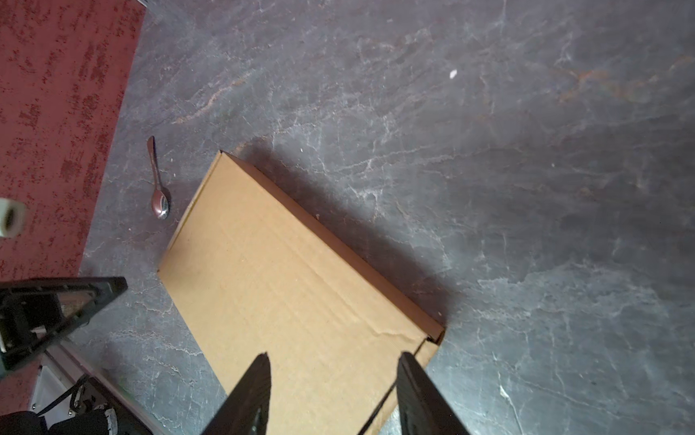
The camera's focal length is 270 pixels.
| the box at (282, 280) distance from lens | 23.9 cm |
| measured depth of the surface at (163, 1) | 54.2 cm |
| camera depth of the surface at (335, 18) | 33.0 cm |
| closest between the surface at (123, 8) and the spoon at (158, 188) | the spoon at (158, 188) |
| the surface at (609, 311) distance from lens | 19.0 cm |
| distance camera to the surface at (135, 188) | 47.0 cm |
